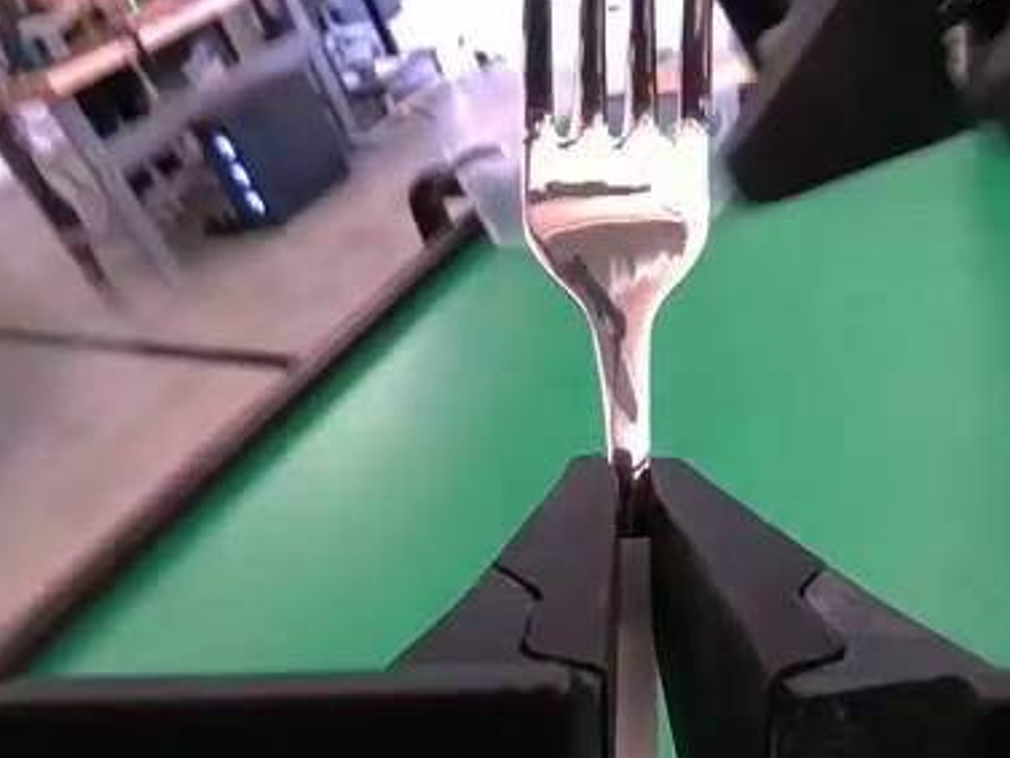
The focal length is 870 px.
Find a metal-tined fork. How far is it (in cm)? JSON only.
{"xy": [617, 183], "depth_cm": 10.3}
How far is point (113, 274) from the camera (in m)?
3.649
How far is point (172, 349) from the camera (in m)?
2.822
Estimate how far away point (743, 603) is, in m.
0.069
